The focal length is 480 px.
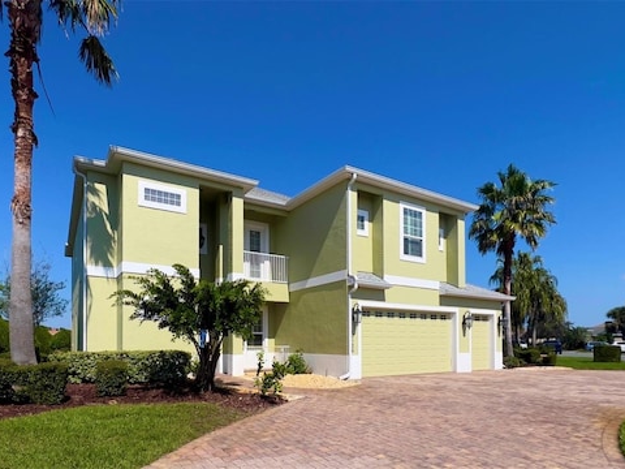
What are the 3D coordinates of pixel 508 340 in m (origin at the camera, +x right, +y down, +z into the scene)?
(9.89, 5.39, 25.38)

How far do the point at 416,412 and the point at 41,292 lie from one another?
2769cm

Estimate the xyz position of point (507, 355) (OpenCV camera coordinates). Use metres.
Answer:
(9.75, 6.07, 25.19)

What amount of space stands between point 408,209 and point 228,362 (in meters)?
8.79

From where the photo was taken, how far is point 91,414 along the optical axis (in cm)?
827

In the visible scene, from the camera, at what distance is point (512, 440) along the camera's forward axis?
7.75 metres

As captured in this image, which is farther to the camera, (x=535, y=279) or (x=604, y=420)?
(x=535, y=279)

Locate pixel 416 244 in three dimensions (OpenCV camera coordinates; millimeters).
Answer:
(3988, 383, 19141)

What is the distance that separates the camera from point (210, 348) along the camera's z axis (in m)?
11.0

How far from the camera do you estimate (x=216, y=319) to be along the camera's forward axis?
10468 mm

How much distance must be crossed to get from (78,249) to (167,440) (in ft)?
42.5

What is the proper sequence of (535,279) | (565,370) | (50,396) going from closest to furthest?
(50,396), (565,370), (535,279)

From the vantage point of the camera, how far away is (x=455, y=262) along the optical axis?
2075 cm

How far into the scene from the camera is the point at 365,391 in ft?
42.7

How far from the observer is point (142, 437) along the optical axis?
7120 millimetres

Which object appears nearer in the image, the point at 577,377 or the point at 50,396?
the point at 50,396

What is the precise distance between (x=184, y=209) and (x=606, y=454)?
12448 mm

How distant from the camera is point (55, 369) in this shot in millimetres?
9264

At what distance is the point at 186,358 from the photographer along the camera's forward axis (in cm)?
1204

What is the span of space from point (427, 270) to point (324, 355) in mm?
5602

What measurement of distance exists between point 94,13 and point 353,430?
11044 mm

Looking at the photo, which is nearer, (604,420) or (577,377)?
(604,420)

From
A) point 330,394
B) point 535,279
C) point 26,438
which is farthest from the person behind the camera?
point 535,279
